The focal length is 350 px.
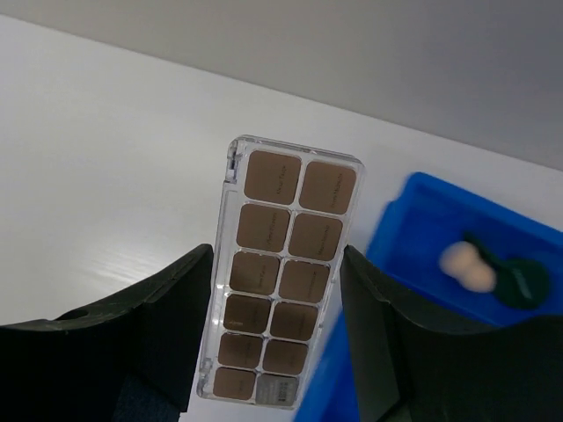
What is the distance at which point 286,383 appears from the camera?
15.5cm

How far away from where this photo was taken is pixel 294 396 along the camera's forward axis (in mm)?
157

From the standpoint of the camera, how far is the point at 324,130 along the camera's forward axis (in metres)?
0.41

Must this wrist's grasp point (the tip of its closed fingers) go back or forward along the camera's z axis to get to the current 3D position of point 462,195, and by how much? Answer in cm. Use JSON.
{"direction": "forward", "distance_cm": 15.2}

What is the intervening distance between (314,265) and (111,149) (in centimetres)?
34.8

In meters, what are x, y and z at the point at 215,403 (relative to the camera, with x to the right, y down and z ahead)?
(-0.072, 0.190, 0.332)

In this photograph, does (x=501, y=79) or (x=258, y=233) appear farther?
(x=501, y=79)

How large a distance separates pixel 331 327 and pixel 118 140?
0.32 metres

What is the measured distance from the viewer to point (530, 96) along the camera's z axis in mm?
304

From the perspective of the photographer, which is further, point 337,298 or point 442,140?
point 442,140

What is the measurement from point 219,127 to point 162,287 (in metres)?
0.33

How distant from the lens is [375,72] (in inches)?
13.27

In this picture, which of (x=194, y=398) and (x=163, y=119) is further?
(x=163, y=119)

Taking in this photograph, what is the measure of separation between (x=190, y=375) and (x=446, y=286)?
31.6cm

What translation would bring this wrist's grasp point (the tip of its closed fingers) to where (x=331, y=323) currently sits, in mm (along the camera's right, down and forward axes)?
(48, 99, 203)

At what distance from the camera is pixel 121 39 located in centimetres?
41.0

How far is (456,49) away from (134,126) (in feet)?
1.13

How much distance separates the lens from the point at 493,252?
0.34 metres

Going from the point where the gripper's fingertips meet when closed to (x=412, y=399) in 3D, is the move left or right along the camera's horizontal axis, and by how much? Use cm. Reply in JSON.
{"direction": "right", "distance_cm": 2.9}

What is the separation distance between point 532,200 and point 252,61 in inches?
13.86

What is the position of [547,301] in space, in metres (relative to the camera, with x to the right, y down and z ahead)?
(0.260, 0.093, 0.344)

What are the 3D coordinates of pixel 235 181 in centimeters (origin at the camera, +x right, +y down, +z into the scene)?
(-2.0, -1.0, 12.7)

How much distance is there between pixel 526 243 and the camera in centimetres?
31.5

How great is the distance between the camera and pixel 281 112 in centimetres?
41.0

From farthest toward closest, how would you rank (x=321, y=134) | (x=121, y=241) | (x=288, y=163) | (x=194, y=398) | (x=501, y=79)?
(x=321, y=134)
(x=121, y=241)
(x=194, y=398)
(x=501, y=79)
(x=288, y=163)

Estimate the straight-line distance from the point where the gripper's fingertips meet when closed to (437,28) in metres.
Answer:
0.23

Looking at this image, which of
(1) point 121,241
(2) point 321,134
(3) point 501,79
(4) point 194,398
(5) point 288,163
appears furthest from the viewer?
(2) point 321,134
